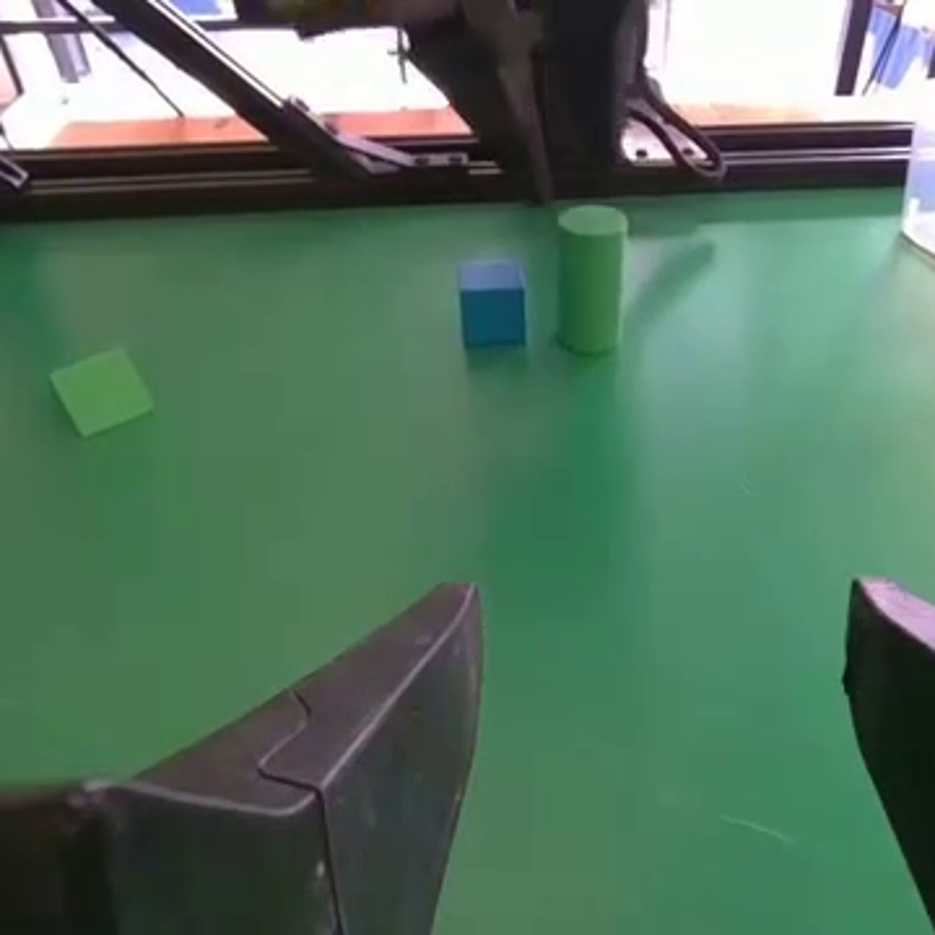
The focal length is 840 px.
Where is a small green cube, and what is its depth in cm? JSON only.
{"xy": [102, 393], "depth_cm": 35.1}
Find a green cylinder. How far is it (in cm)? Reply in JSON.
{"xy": [588, 224], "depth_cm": 36.9}
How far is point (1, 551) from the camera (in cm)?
29.7
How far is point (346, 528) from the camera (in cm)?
30.9
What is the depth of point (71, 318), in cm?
41.5
